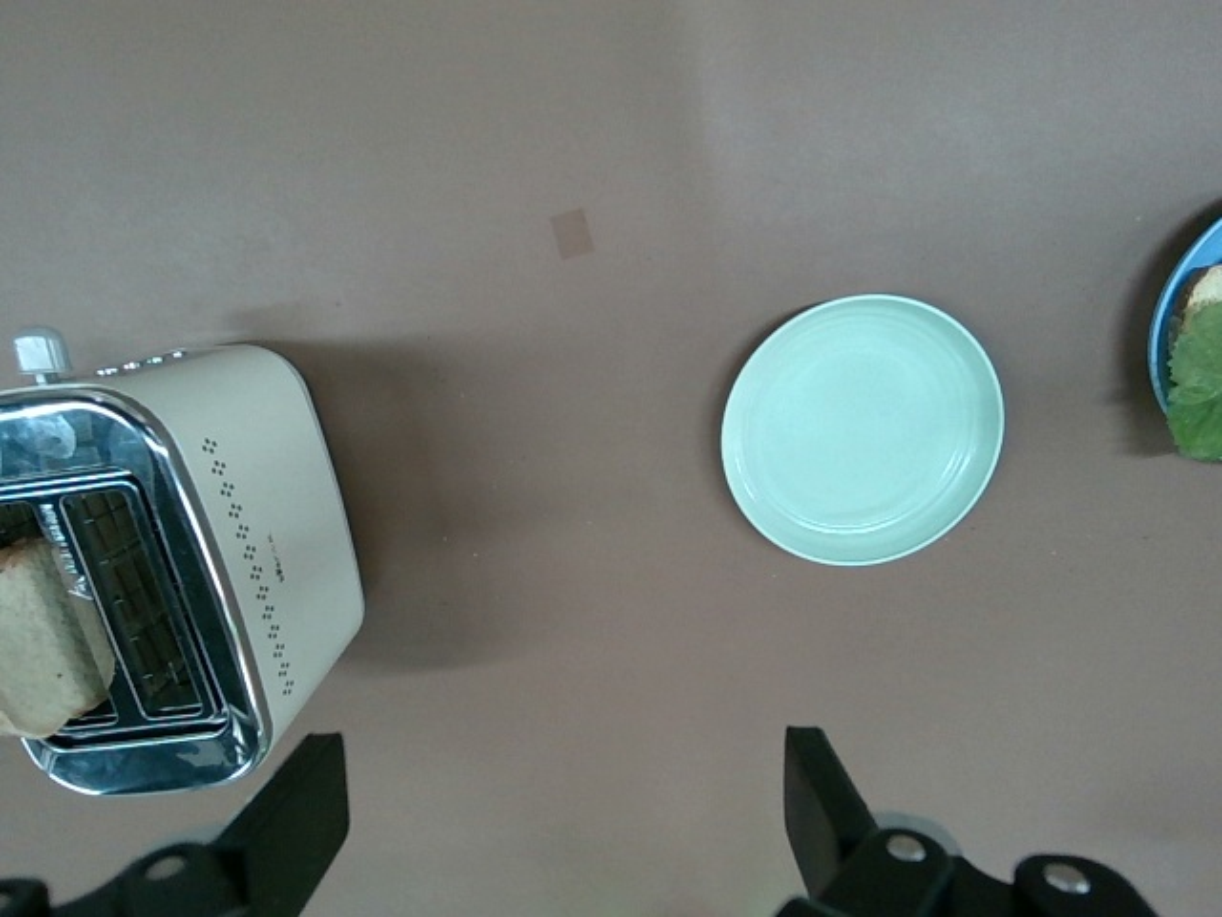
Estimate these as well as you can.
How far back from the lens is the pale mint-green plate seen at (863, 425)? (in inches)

I'd estimate 21.2 inches.

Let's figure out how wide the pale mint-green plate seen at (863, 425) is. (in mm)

I'd say 199 millimetres.

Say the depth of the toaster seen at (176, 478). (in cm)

Its depth is about 38.3 centimetres.

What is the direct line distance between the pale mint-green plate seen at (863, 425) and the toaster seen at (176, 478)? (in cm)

Roughly 43.9 centimetres in a straight line.

